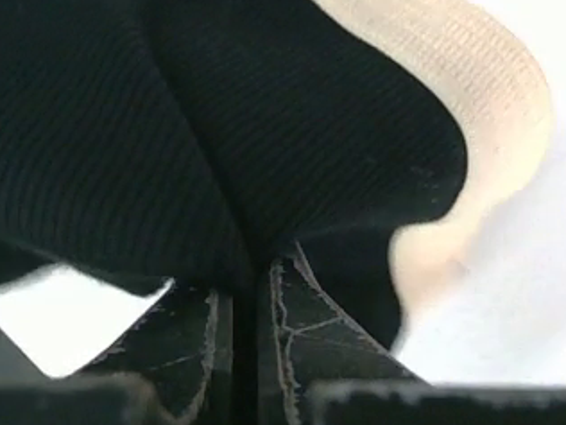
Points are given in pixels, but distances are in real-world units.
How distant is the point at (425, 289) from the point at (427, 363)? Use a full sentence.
The distance of the point at (427, 363) from the point at (425, 289) is about 0.024 m.
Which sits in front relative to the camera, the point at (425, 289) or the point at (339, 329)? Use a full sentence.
Comparing how far the point at (425, 289) and the point at (339, 329) are from the camera, the nearer is the point at (339, 329).
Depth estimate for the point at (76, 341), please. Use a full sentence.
The camera sees the point at (76, 341) at a depth of 0.244 m.
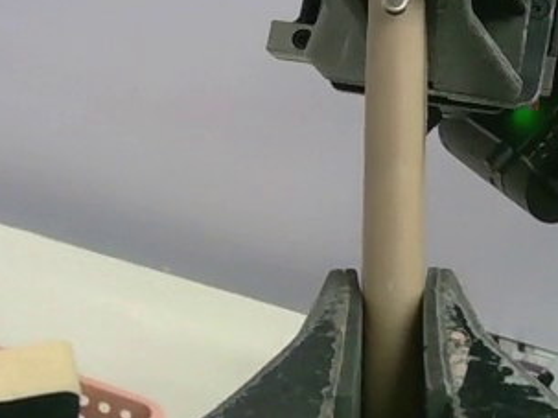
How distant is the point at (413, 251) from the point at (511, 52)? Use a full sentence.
The distance of the point at (511, 52) from the point at (413, 251) is about 0.084 m.
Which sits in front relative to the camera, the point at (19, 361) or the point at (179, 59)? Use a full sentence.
Comparing how far the point at (19, 361) and the point at (179, 59) are from the camera, the nearer is the point at (19, 361).
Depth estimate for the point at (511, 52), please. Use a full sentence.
The camera sees the point at (511, 52) at a depth of 0.188 m.
